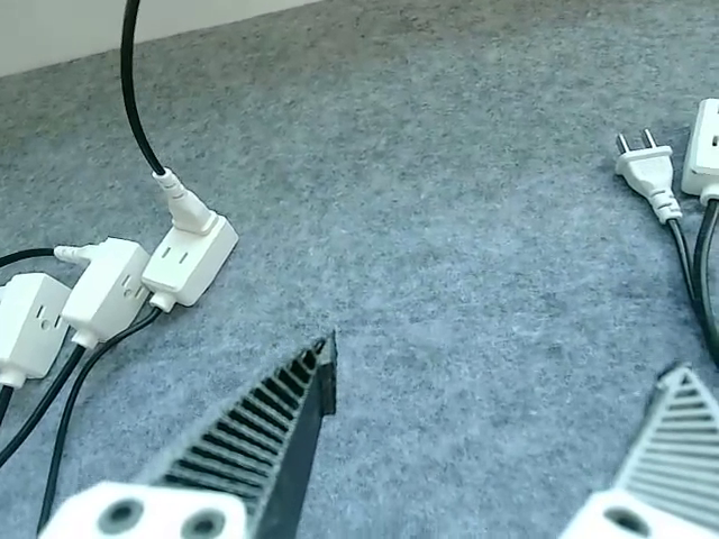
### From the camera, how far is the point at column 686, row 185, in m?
0.234

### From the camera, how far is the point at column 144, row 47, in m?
0.427

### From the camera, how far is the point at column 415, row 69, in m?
0.335

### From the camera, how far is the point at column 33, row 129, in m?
0.390

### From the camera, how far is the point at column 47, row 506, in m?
0.218

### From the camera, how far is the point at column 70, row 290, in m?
0.274

